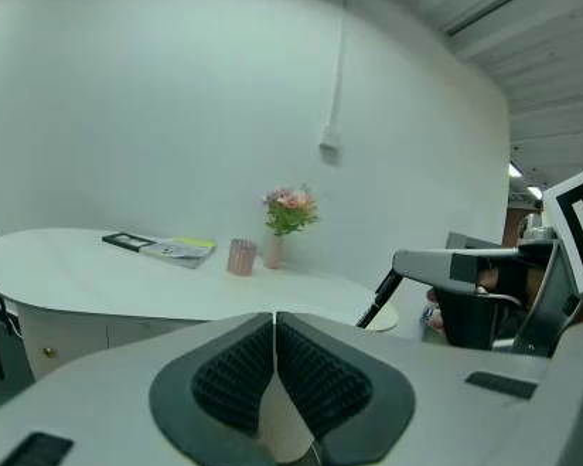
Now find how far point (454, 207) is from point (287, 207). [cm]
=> 137.6
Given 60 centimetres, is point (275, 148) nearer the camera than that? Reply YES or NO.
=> NO.
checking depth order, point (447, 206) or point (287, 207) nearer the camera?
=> point (287, 207)
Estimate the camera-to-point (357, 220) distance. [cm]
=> 110.4
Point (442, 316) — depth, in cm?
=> 17.6
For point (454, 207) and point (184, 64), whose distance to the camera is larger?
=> point (454, 207)
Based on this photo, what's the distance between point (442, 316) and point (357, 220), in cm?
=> 96.1
